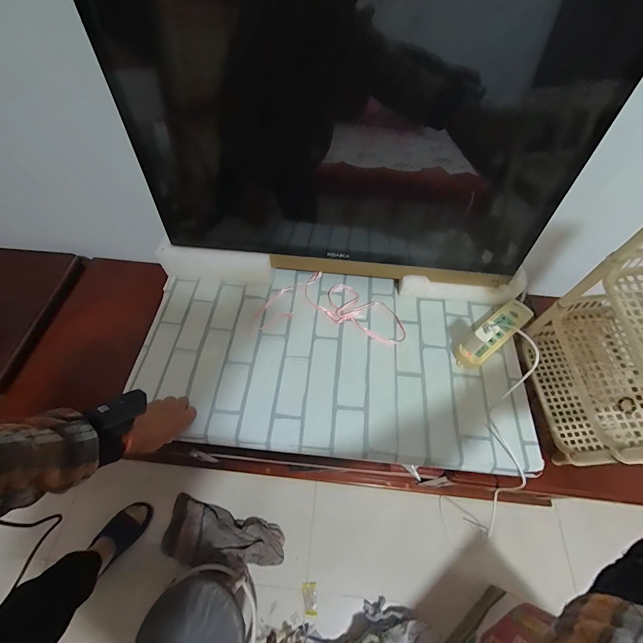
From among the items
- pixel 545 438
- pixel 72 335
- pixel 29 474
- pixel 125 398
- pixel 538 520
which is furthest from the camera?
pixel 538 520

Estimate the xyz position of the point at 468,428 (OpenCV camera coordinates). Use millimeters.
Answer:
(258, 188, 559)

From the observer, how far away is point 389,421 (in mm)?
576

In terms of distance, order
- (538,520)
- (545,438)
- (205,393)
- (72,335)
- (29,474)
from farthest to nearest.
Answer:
(538,520)
(72,335)
(545,438)
(205,393)
(29,474)

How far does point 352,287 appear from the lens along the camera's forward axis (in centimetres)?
71.4

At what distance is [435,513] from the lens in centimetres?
97.4

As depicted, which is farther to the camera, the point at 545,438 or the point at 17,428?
the point at 545,438

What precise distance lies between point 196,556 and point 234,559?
0.12 m

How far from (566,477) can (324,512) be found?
26.51 inches

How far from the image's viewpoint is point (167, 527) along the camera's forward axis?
0.98m

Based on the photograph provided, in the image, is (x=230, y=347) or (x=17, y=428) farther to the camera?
(x=230, y=347)

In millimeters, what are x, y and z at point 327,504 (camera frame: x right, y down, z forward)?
(19, 579, 1007)

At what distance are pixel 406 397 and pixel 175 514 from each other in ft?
2.82

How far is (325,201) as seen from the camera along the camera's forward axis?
212.8 cm

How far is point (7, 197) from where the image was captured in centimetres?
78.2

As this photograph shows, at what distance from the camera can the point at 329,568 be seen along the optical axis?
3.089 ft

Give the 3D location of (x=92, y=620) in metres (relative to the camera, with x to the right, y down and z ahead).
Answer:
(-0.616, 0.806, 0.859)

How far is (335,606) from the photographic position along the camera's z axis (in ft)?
2.93

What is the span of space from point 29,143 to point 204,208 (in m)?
1.03

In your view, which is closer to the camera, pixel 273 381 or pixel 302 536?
pixel 273 381

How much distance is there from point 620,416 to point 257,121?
57.17 inches

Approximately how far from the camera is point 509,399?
58.5cm

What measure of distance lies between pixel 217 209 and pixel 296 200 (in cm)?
48.2
